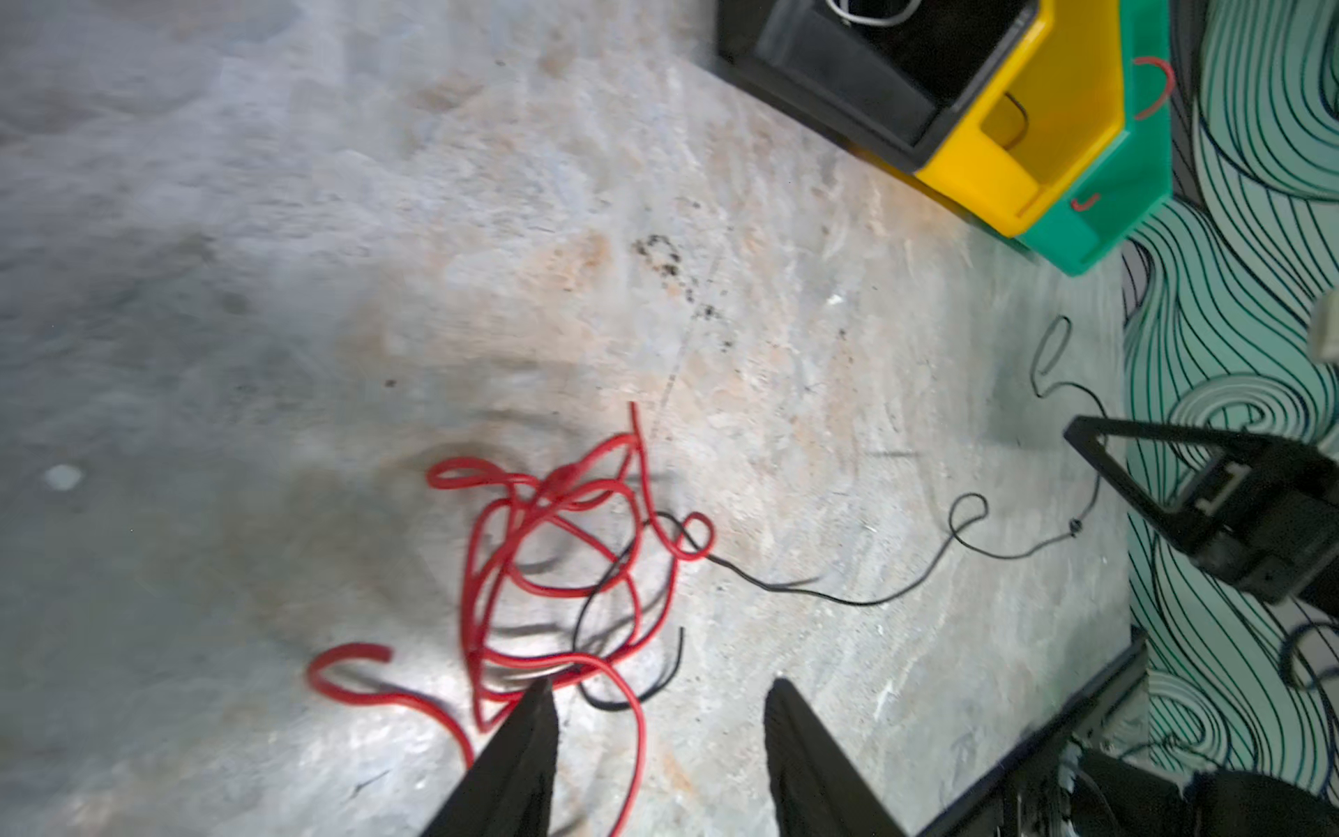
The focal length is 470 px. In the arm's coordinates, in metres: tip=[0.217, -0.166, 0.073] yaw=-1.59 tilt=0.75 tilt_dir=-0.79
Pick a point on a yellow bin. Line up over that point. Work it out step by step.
Yellow bin: pixel (1043, 120)
Where the gripper would land: (536, 608)
Error right in the picture ≈ 0.294 m
Error up in the picture ≈ 0.235 m
Picture right, in the arm's axes = (cos(yaw), sin(yaw)) = (cos(-1.59), sin(-1.59)) = (-0.019, -1.000)
Picture up, in the arm's axes = (-sin(yaw), cos(yaw)) = (1.000, -0.019)
Move = error right × picture right + error up × picture up = 0.294 × (-0.019, -1.000) + 0.235 × (1.000, -0.019) = (0.229, -0.298) m
New position = tip + move = (0.217, -0.166) + (0.229, -0.298) = (0.446, -0.464) m
Distance to move = √(0.229² + (-0.298)²) = 0.376 m
Lined up before the move (within 0.02 m)? 0.376 ≥ 0.02, so no
